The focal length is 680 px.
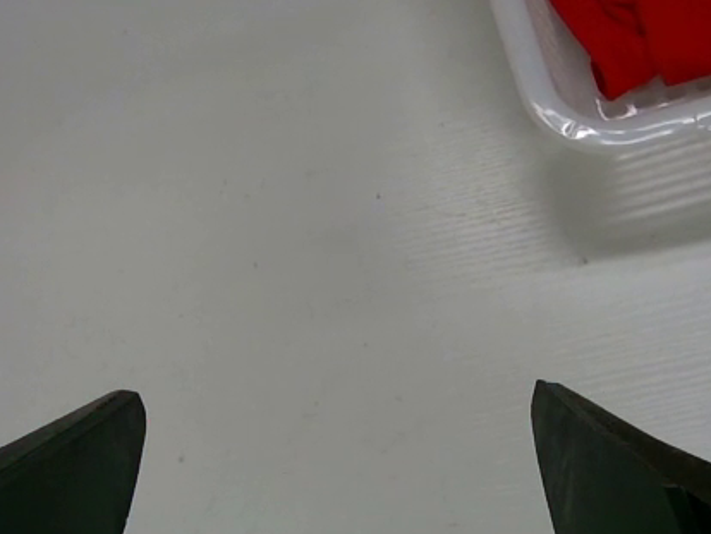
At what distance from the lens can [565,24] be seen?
369 mm

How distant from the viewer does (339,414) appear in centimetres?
39.3

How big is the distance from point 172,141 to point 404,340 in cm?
20.3

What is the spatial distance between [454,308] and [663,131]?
151 millimetres

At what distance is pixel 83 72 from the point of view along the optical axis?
0.480 metres

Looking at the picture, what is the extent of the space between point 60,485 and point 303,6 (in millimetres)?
388

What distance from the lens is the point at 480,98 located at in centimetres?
39.8

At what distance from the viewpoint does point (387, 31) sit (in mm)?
420

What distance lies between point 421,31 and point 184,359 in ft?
0.812

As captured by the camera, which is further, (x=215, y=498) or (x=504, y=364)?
(x=215, y=498)

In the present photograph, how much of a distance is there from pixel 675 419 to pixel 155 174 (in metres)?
0.346

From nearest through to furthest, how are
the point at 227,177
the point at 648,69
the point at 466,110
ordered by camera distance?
the point at 648,69 < the point at 466,110 < the point at 227,177

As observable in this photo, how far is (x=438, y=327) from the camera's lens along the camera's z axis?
1.262ft

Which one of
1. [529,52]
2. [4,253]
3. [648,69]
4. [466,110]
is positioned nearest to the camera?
[529,52]

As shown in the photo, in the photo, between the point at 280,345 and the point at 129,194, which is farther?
the point at 129,194

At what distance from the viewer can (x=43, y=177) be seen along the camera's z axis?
47.7 centimetres

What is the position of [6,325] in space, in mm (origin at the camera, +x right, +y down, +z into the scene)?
(-243, 41, 469)

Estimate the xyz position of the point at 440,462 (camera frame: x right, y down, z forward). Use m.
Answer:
(0.047, 0.110, 0.373)

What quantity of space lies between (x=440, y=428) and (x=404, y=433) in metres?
0.021

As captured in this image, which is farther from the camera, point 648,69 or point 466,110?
point 466,110

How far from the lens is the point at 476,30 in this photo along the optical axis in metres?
0.404

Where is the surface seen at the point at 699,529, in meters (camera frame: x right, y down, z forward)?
(0.040, 0.030, 0.075)

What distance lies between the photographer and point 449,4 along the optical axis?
1.351 feet
